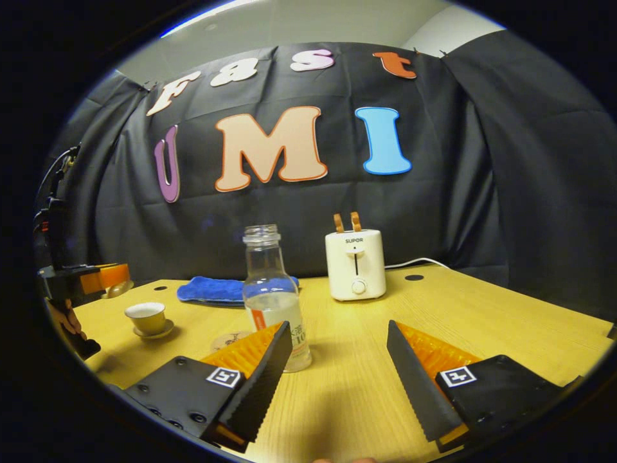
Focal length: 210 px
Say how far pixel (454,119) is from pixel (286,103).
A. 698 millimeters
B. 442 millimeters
A
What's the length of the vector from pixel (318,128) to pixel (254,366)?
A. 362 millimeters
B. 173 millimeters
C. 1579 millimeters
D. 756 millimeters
D
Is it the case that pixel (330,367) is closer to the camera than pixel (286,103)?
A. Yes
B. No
A
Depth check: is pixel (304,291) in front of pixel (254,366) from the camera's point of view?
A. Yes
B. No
B
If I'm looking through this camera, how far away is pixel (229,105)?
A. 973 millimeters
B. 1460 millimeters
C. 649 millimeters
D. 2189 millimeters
C
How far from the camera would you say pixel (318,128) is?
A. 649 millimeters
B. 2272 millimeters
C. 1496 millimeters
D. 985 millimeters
A
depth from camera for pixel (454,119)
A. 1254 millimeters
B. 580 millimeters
B
